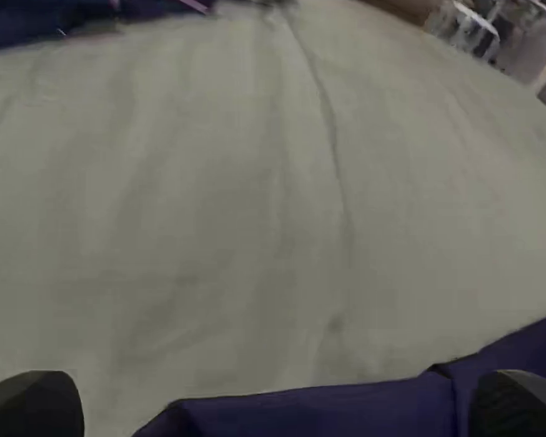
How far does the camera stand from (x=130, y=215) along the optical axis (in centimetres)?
19.9

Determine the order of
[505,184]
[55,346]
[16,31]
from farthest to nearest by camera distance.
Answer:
[505,184], [16,31], [55,346]

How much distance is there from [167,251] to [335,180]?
0.145 meters

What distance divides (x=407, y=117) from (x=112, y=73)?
0.319m

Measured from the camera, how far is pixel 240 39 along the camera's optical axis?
37.1cm

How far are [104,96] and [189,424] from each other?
0.237m

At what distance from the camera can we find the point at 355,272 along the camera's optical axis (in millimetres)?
230

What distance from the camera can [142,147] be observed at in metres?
0.232

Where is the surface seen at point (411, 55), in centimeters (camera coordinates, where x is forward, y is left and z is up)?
(54.1, -23.8, 27.9)

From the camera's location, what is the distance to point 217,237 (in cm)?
21.1

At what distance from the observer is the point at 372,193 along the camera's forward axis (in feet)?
0.925

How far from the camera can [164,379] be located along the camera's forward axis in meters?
0.154

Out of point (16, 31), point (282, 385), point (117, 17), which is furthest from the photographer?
point (117, 17)

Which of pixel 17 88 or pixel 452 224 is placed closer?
pixel 17 88

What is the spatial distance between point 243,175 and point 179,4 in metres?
0.272

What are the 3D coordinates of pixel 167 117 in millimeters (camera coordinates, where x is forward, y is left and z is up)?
(257, 81, 77)

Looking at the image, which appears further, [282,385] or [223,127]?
[223,127]

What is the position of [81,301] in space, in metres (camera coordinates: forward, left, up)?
(0.161, 0.097, -0.042)

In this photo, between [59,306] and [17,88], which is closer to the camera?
[59,306]

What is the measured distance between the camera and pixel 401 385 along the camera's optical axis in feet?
0.605

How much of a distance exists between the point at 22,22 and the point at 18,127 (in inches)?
5.51

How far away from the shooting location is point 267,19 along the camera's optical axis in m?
0.431

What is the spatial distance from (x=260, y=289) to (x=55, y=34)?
30.9 cm
